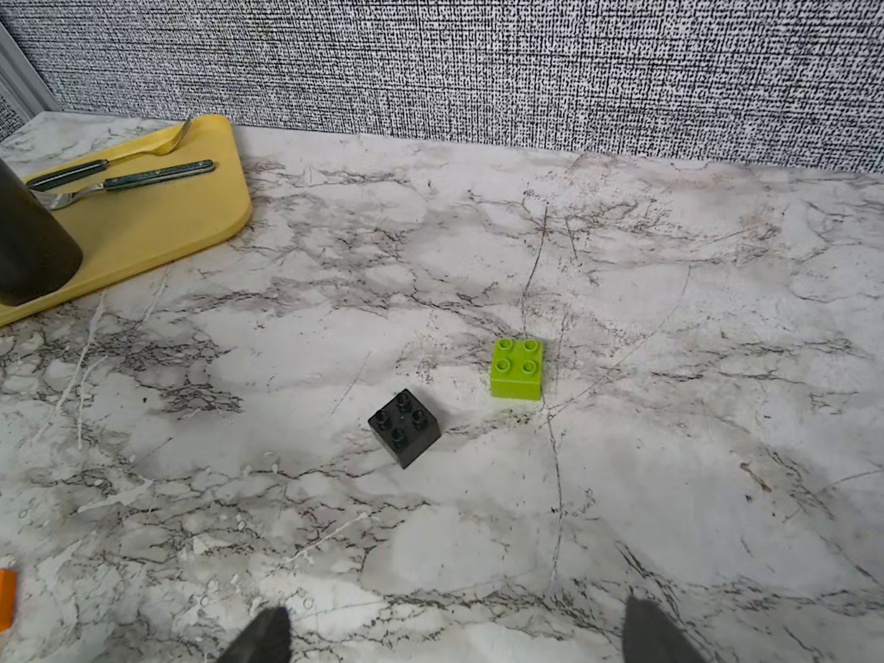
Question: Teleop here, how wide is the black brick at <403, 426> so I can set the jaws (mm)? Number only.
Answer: 33

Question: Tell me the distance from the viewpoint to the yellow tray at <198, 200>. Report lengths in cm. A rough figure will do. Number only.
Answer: 49

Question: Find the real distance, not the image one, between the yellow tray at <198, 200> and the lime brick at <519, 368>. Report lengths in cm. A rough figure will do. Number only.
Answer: 39

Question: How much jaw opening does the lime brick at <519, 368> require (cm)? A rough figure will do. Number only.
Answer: 3

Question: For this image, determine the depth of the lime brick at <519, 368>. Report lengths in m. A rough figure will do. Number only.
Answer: 0.31

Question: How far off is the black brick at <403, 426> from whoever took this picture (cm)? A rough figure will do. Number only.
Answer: 30

